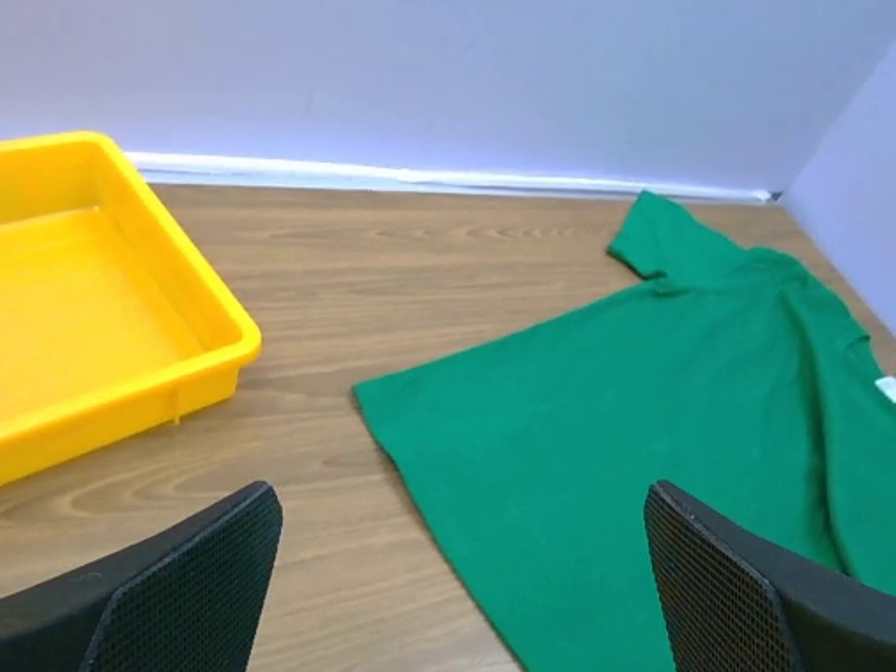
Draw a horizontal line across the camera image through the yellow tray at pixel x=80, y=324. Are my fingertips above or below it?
Below
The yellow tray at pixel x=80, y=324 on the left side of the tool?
Yes
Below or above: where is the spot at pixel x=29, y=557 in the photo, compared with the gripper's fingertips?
Below
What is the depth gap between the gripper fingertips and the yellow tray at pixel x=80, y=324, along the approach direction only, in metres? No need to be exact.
~0.27 m
